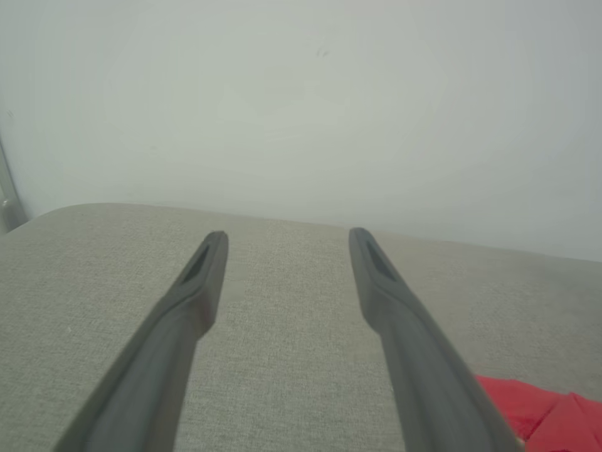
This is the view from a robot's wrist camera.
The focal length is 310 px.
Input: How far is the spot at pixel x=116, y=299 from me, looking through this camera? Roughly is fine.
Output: 30 cm
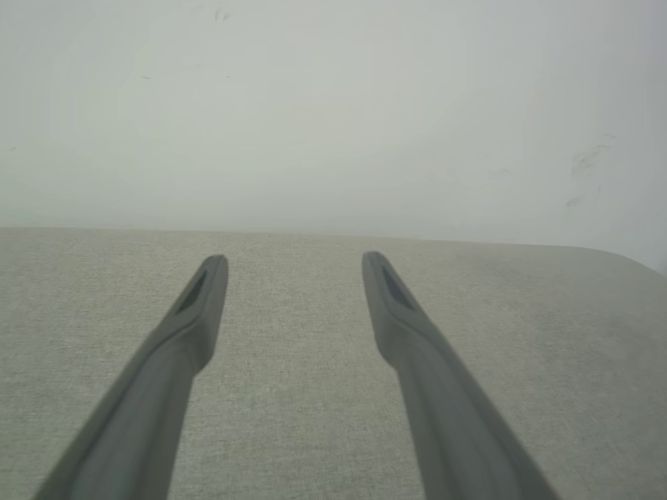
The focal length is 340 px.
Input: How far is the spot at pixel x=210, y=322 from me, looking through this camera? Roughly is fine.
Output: 8 cm
